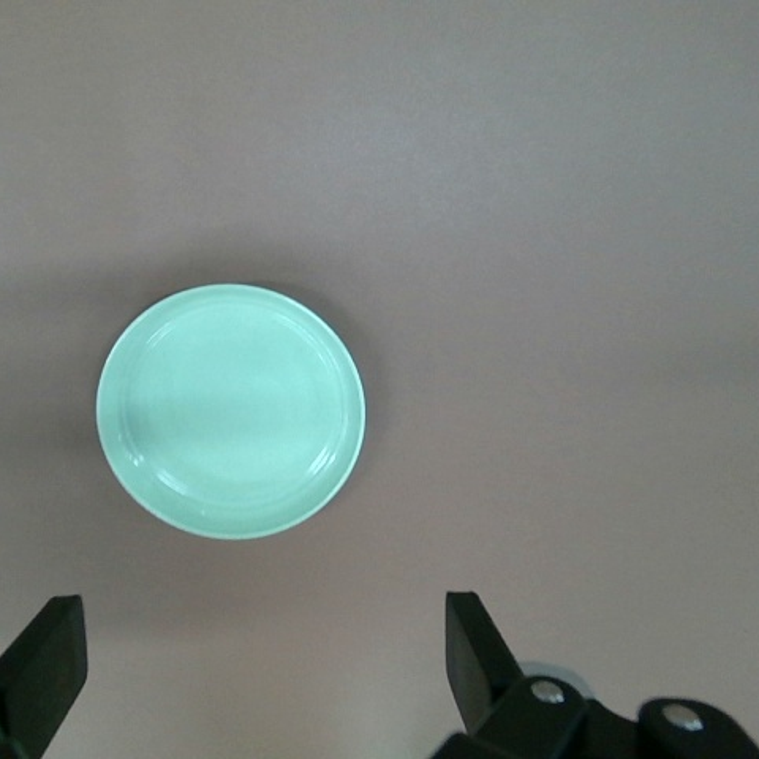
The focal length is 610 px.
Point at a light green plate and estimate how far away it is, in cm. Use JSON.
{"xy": [233, 402], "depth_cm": 46.7}
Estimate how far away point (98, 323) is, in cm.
45.4
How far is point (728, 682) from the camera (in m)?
0.543
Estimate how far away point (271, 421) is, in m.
0.471
